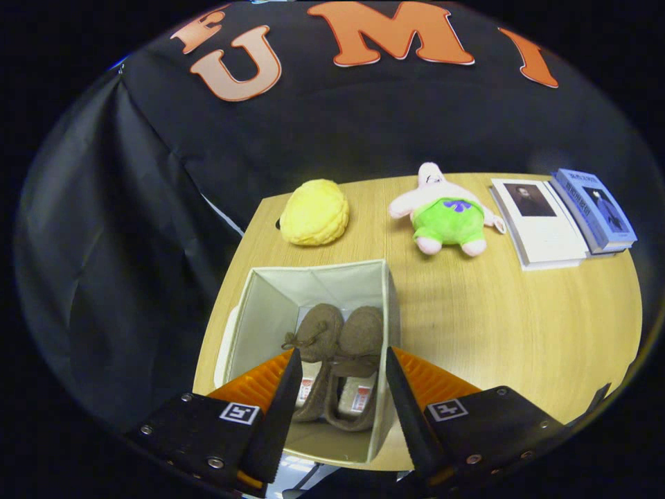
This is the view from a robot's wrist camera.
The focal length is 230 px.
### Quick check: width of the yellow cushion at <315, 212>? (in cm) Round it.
Roughly 14 cm.

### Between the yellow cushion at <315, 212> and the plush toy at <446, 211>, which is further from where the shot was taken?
The yellow cushion, by depth.

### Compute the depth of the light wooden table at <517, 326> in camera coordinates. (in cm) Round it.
I'd estimate 29 cm.

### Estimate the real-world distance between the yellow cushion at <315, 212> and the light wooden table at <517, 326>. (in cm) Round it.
The distance is about 45 cm.

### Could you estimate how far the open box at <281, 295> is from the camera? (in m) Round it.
Close to 0.36 m.

